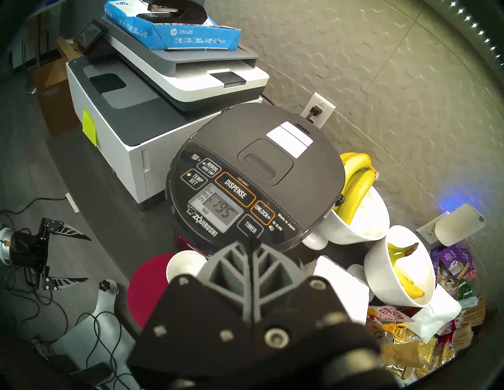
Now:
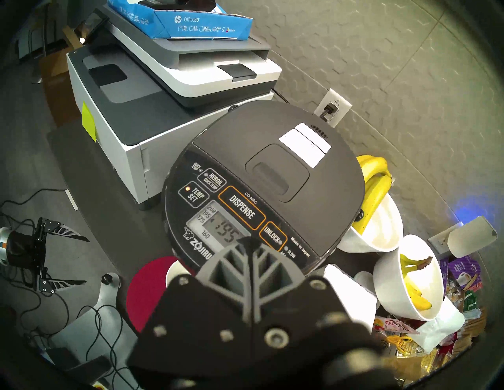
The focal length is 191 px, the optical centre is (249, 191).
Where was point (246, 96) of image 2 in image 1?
[237, 101]
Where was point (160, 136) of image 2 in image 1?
[160, 137]
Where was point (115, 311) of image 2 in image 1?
[114, 318]
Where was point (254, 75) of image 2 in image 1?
[244, 82]
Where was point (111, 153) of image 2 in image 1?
[111, 156]
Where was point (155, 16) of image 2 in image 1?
[153, 29]
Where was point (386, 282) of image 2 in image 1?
[377, 271]
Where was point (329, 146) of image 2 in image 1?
[311, 141]
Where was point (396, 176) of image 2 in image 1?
[381, 171]
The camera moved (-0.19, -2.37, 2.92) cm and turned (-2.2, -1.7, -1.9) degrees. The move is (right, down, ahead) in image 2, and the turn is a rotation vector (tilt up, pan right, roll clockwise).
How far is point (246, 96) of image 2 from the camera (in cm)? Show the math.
Same point in image 1: (237, 101)
Lens distortion: small
With the camera's turn undone = (237, 101) rotated by (2.2, 1.7, 1.9) degrees = (246, 92)
Shift in y = 92 − 96 = -4 px, too small to triangulate
Estimated depth ≈ 40.9 cm
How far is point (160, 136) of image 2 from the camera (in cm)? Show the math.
Same point in image 1: (160, 137)
Lens distortion: small
With the camera's turn undone = (160, 137) rotated by (2.2, 1.7, 1.9) degrees = (168, 127)
Shift in y = 127 − 136 = -9 px, too small to triangulate
Estimated depth ≈ 30.9 cm
